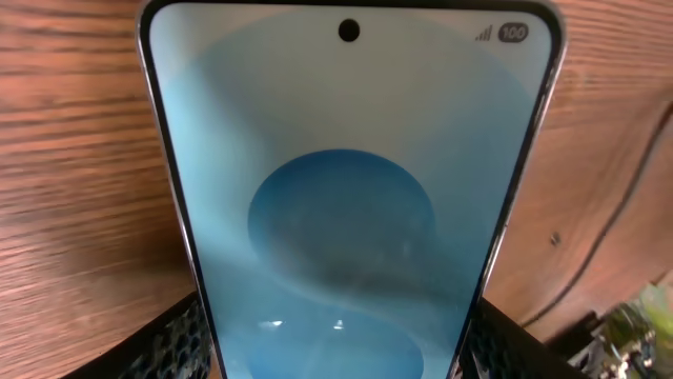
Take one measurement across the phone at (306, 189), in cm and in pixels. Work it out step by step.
Actual size ≈ 7.3 cm
Edge pixels: (172, 189), (515, 189)
Size in pixels = 515 - 172 = 343 px
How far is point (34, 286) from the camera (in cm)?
7.8
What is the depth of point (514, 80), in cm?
6.2
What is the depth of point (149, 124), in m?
0.073
